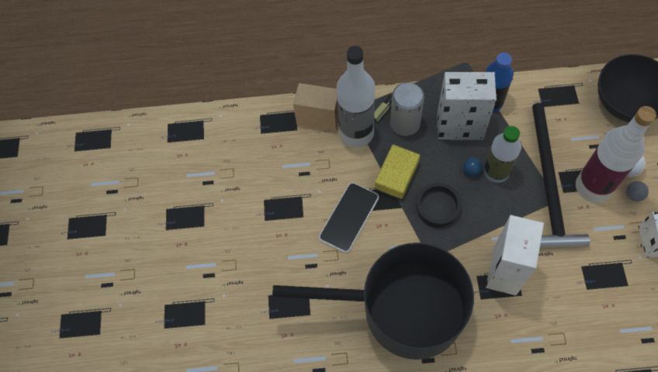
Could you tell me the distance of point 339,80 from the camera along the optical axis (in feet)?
4.45

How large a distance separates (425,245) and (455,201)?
0.603 feet

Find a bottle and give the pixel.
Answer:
(503, 155)

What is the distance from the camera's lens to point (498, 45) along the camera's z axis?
2.45m

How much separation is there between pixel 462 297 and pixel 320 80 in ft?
4.13

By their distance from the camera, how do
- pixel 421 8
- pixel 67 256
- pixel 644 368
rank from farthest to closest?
pixel 421 8 > pixel 67 256 > pixel 644 368

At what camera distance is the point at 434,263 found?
1369 mm

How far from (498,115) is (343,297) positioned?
22.49 inches

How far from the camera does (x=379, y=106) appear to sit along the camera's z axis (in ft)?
5.04

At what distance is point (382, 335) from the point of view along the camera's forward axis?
123.7 cm

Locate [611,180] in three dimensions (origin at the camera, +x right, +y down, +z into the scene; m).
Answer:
(0.546, -0.011, 1.340)

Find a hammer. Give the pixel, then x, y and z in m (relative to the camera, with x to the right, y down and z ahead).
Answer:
[552,190], at (0.462, 0.009, 1.429)

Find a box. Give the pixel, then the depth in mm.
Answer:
[465, 105], 1383 mm

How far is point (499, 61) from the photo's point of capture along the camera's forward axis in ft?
4.59

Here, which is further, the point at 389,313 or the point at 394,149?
the point at 394,149

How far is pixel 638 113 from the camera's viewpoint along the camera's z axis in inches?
46.58

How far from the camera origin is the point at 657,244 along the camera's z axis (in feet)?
4.36

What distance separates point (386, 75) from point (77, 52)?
113.0 centimetres

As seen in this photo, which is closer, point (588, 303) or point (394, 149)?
point (588, 303)

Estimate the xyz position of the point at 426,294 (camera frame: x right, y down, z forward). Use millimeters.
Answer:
(193, 215, 1374)
